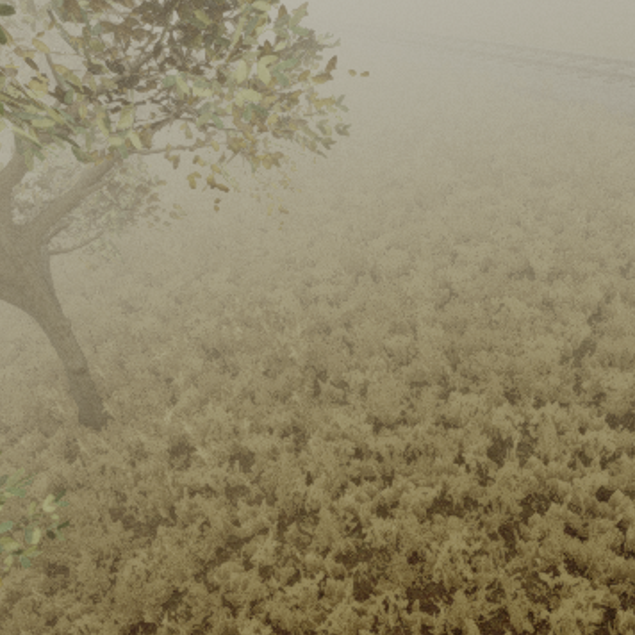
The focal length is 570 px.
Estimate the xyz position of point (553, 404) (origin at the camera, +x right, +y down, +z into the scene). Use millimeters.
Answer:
(3388, 1244, 7999)

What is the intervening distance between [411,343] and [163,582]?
5495mm

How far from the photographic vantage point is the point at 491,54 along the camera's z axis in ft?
85.4

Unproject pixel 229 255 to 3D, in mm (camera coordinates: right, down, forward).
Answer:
(-2119, -1475, 13988)

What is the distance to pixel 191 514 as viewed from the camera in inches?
312

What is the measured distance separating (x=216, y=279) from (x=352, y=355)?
446 cm

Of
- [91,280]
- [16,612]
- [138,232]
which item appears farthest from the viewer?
[138,232]

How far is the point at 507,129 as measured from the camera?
60.9 feet

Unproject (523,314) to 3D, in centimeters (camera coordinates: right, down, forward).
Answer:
(371, -4, 1012)

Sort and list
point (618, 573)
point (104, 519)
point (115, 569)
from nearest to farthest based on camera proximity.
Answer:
point (618, 573), point (115, 569), point (104, 519)

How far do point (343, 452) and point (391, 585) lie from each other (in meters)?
2.29

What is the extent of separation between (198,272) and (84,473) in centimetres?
618

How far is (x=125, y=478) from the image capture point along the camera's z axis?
860 cm

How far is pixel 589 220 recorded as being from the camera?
13428 millimetres

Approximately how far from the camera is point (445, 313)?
1097 cm

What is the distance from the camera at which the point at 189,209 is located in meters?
16.0

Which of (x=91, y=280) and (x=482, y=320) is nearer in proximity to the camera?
(x=482, y=320)

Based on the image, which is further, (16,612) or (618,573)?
(16,612)

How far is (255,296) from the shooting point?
12488mm

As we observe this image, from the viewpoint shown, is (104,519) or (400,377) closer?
(104,519)

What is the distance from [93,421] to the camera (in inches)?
378

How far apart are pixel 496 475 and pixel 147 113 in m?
19.6

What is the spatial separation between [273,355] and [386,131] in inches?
528
